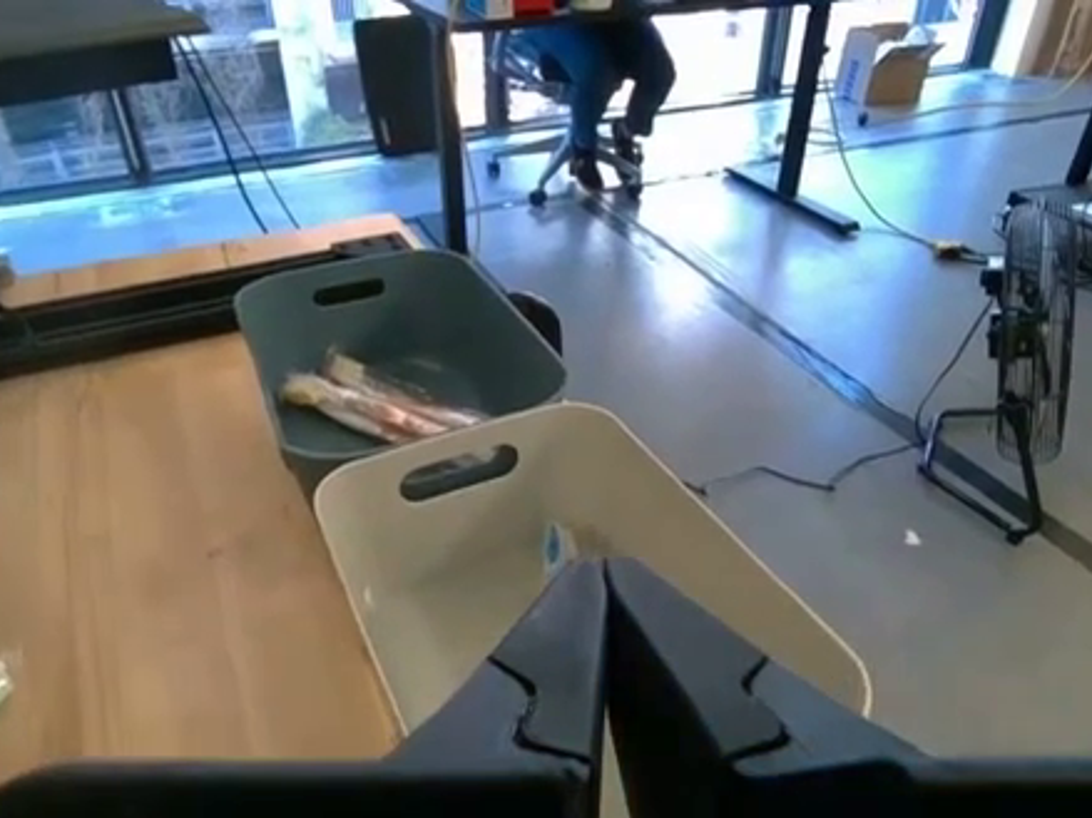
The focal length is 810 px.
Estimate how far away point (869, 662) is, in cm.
139.4
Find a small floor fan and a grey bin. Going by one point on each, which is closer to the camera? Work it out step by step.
Small floor fan: at (1031, 277), depth ~ 158.8 cm
Grey bin: at (406, 309), depth ~ 53.2 cm
Comparison: 53.2 < 158.8
Closer to the camera: grey bin
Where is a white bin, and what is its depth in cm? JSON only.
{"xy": [439, 558], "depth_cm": 38.1}
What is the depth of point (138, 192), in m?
3.252
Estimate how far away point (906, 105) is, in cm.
412.2
